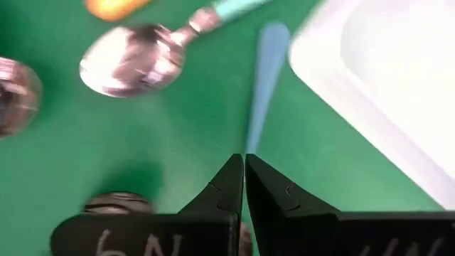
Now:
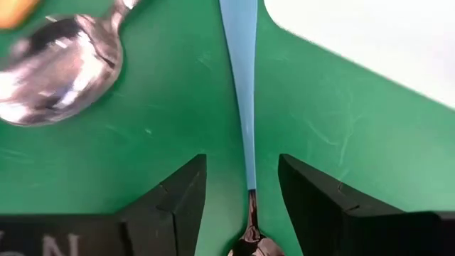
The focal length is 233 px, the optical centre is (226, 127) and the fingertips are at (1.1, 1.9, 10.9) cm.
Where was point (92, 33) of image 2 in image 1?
[168, 42]
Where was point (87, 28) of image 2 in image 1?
[166, 38]
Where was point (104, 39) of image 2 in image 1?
[175, 48]
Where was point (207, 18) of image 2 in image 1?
[248, 52]
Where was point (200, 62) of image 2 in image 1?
[234, 81]
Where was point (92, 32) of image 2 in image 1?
[168, 41]
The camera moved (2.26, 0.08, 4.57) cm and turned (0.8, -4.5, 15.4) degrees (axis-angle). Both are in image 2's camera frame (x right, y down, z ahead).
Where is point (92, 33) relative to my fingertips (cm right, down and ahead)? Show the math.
In image 1: (168, 42)
Lens distortion: small
Corrected for the turn = (168, 42) rotated by (-0.8, 4.5, -15.4) degrees = (168, 63)
Shift in x = 168 − 92 = 76 px
Pixels from centre = 168 − 226 = -58 px
Depth = (focal length × move right − pixels from centre × move ahead) ÷ shift = (233 × 2.26 − (-58) × 4.57) ÷ 76 = (526.58 − (-265.06)) ÷ 76 = 791.64 ÷ 76 = 10.4 cm
Right of the camera ≈ -6.1 cm
Down from the camera ≈ -4.3 cm
From the fingertips = (right, down, depth) − fingertips = (-6.1, -4.3, 10.4) − (1.1, 1.9, 10.9) = (-7.2, -6.2, -0.5) cm
Between the fingers? no
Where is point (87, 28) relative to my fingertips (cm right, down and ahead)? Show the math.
In image 1: (166, 38)
Lens distortion: small
Corrected for the turn = (166, 38) rotated by (-0.8, 4.5, -15.4) degrees = (165, 60)
Shift in x = 165 − 87 = 78 px
Pixels from centre = 165 − 226 = -61 px
Depth = (focal length × move right − pixels from centre × move ahead) ÷ shift = (233 × 2.26 − (-61) × 4.57) ÷ 78 = (526.58 − (-278.77)) ÷ 78 = 805.35 ÷ 78 = 10.3 cm
Right of the camera = (x − centre x) × depth ÷ focal length = (87 − 226) × 10.3 ÷ 233 = -6.1 cm
Down from the camera = (y − centre y) × depth ÷ focal length = (28 − 127) × 10.3 ÷ 233 = -4.4 cm
From the fingertips = (right, down, depth) − fingertips = (-6.1, -4.4, 10.3) − (1.1, 1.9, 10.9) = (-7.2, -6.3, -0.6) cm
Between the fingers? no
